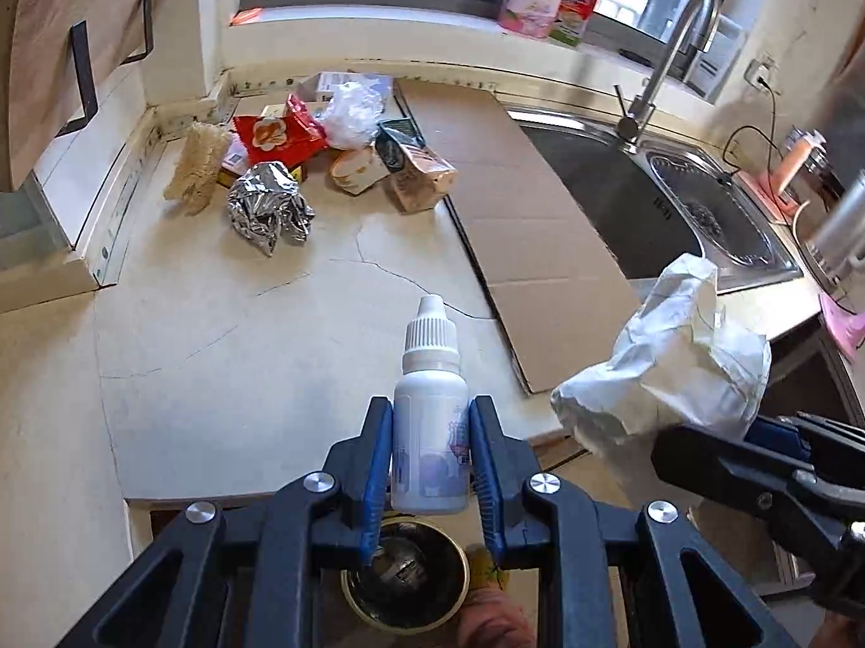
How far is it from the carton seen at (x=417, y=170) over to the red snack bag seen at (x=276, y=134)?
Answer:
~14.1 cm
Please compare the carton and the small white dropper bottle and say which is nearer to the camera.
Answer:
the small white dropper bottle
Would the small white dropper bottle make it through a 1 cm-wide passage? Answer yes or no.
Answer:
no
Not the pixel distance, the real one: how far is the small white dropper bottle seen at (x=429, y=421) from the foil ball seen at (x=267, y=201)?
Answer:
~25.6 cm
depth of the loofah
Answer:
~29.5 cm
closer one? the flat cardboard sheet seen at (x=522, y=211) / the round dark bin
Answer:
the flat cardboard sheet
